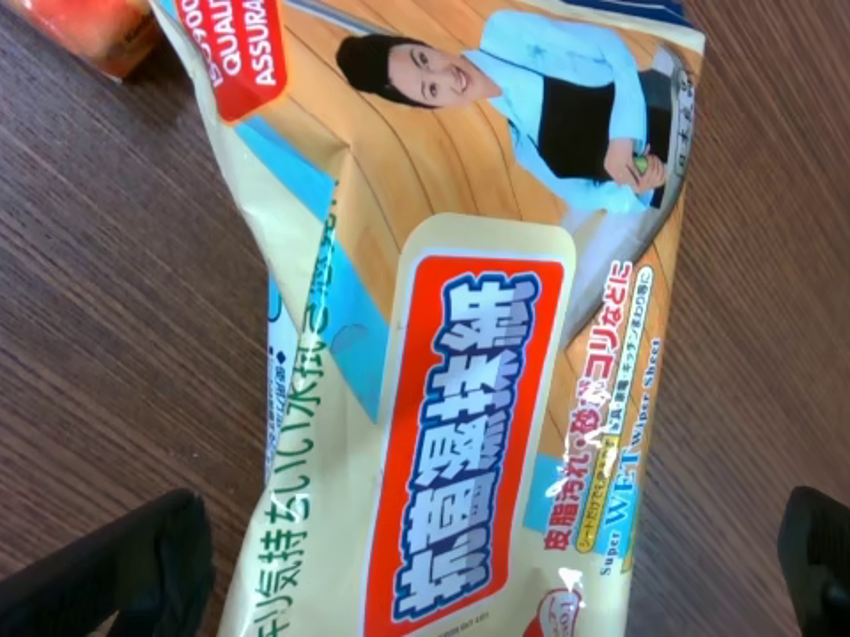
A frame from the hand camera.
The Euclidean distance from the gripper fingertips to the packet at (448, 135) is 67 mm.
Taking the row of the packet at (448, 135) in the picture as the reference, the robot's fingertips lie below it.
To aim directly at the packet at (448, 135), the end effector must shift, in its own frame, up.
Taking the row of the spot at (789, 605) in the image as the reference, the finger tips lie above it.
